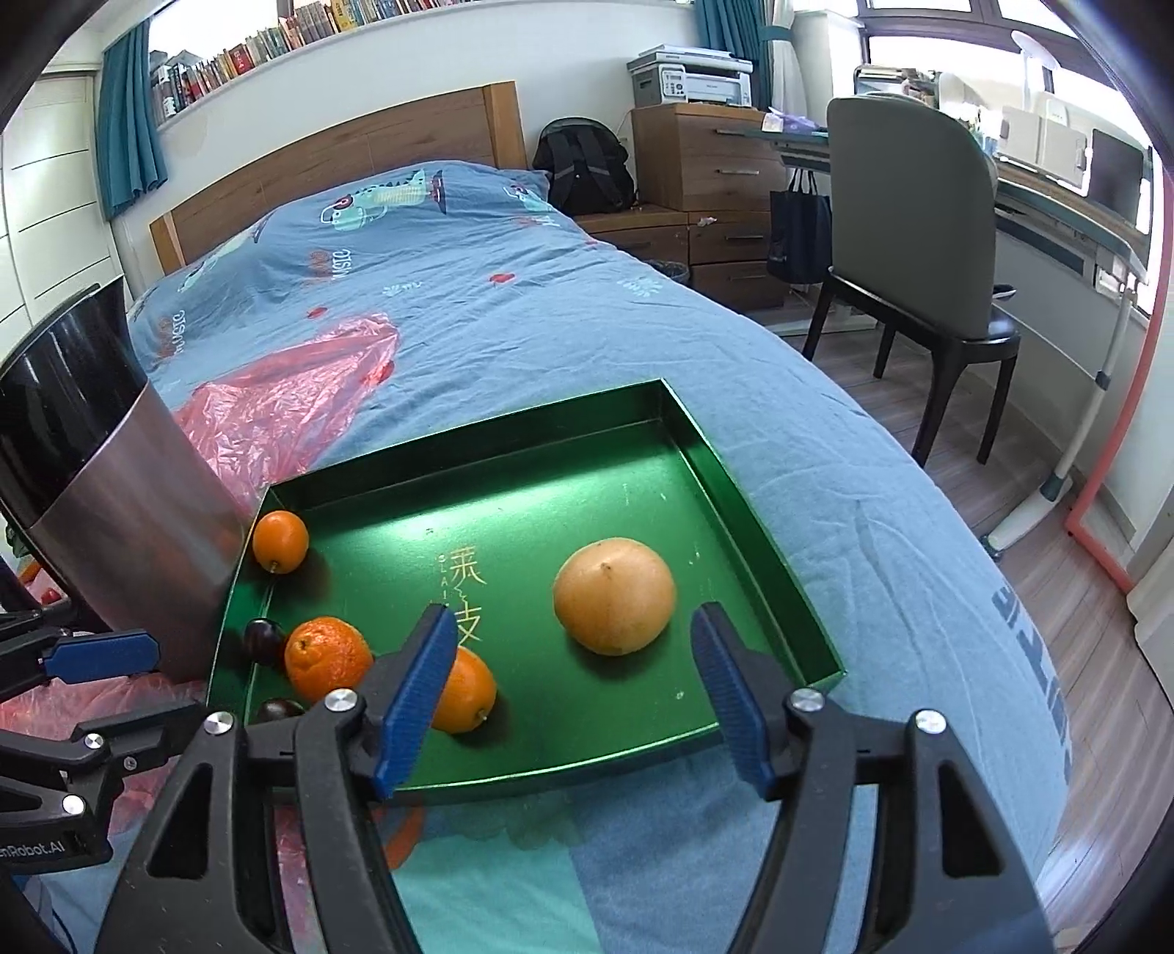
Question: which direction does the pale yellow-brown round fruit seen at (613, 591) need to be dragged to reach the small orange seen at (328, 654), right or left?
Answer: left

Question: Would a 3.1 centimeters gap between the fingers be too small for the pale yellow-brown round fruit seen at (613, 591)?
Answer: yes

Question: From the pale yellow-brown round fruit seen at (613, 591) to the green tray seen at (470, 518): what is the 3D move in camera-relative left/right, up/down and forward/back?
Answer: left by 7.8 centimeters, up by 2.3 centimeters and forward by 9.3 centimeters

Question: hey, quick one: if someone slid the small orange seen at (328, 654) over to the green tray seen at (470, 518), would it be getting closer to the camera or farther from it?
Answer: farther

